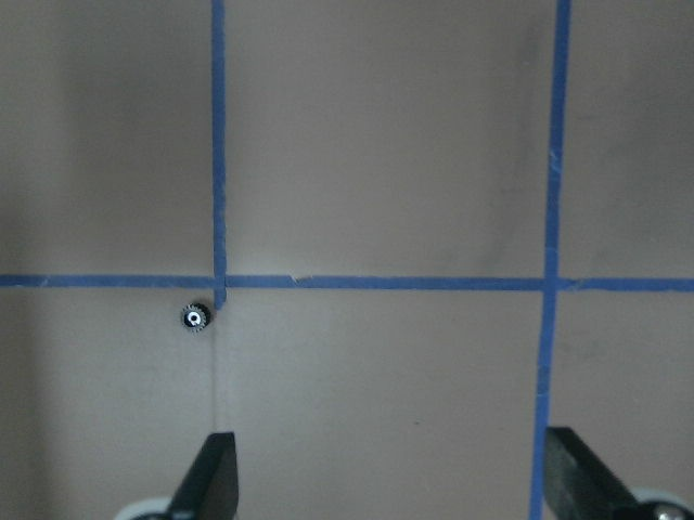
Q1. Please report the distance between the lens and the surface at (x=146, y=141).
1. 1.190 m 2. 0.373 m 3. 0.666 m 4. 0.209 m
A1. 2

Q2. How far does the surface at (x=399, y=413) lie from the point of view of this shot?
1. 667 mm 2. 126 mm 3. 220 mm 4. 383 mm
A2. 4

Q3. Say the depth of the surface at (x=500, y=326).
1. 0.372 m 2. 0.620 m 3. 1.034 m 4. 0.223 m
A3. 1

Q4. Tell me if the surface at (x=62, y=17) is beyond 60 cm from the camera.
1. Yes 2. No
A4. 2

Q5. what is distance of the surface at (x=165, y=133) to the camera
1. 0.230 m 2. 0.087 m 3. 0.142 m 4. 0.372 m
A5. 4

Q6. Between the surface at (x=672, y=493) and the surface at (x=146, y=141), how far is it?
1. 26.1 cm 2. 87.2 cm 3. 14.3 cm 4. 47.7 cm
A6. 4

